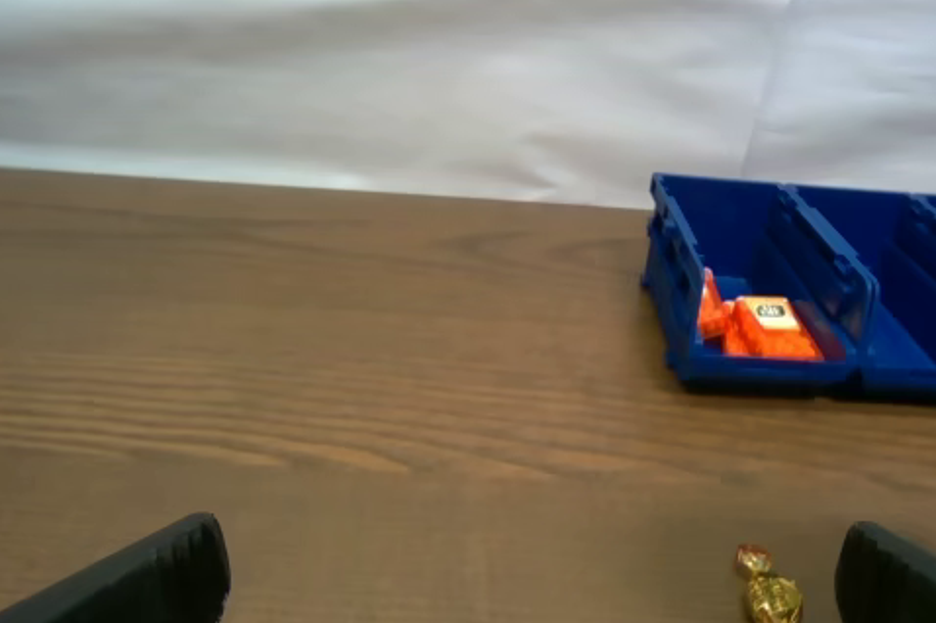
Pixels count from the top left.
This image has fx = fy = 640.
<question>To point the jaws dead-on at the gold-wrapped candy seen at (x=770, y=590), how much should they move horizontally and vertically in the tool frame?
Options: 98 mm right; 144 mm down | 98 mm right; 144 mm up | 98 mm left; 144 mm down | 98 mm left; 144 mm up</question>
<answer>98 mm right; 144 mm down</answer>
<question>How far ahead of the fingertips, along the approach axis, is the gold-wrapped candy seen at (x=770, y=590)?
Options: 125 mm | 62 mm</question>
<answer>125 mm</answer>
